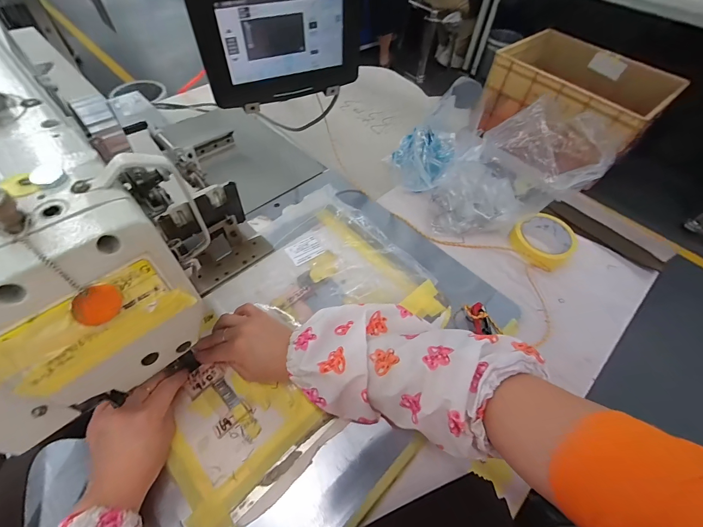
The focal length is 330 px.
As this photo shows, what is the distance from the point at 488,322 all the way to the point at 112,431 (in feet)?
1.44

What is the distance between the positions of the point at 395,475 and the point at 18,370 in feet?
1.07

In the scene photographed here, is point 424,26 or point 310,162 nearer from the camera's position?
point 310,162

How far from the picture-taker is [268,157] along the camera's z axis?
0.63m

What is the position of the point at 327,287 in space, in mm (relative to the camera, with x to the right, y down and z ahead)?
(-34, 33, 465)

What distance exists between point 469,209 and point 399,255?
0.439 feet

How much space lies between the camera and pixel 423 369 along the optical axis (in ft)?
1.01

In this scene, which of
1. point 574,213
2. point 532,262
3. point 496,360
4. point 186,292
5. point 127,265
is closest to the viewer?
point 127,265

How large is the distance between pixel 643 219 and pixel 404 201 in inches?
86.07

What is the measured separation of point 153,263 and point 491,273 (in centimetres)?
45.2

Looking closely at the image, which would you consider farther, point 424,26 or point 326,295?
point 424,26

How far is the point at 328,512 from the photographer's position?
33.5 centimetres

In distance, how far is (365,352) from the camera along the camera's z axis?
33.4cm

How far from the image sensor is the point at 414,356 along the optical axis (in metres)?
0.32

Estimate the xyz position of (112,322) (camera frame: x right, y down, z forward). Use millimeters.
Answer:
(-153, 38, 210)

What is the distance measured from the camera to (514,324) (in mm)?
461

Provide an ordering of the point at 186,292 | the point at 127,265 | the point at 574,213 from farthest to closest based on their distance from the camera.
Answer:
1. the point at 574,213
2. the point at 186,292
3. the point at 127,265

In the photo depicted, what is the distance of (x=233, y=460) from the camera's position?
33.9 centimetres

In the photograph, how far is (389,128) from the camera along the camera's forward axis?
709mm

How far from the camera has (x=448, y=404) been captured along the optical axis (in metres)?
0.29

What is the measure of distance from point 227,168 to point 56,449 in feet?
1.50

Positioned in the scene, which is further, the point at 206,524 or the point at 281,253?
the point at 281,253

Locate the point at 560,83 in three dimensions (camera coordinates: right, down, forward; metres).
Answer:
(1.116, -0.964, 1.758)
